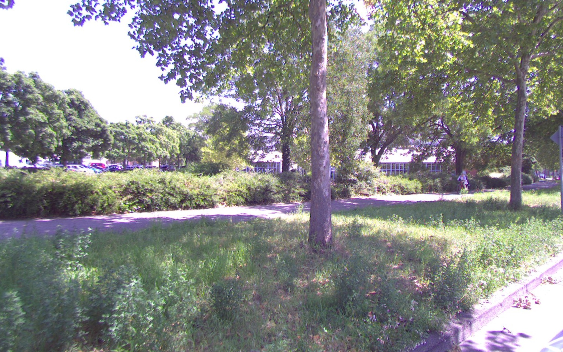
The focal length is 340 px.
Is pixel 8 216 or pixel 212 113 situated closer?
pixel 8 216

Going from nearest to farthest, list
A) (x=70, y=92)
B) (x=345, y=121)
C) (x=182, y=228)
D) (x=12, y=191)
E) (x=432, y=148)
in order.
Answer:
(x=182, y=228) < (x=12, y=191) < (x=345, y=121) < (x=70, y=92) < (x=432, y=148)

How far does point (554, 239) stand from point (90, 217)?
11107 millimetres

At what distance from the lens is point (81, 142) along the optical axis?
36.8 meters

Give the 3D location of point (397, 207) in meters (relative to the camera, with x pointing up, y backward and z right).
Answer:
(-1.12, -12.80, 4.31)

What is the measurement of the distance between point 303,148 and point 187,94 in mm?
18172

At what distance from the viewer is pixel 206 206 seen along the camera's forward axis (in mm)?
12627

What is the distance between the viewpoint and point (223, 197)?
13.5m

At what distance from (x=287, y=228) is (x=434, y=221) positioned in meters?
3.93

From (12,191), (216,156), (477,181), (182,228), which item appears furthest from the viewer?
(216,156)

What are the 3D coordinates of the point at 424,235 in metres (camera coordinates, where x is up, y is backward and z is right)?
(-1.25, -7.52, 3.13)

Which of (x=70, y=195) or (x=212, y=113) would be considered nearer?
(x=70, y=195)

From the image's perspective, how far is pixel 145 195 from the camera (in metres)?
11.3

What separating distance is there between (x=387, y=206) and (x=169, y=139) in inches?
2583

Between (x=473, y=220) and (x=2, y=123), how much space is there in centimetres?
3485

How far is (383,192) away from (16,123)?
30.5 metres

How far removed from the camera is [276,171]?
17730mm

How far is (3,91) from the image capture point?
28.2 m

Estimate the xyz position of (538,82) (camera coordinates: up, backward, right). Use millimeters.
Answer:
(4414, -16925, 12617)

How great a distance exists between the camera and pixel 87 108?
38857 millimetres

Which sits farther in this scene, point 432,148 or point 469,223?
point 432,148

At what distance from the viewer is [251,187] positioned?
14.2 metres

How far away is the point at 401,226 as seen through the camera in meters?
8.43
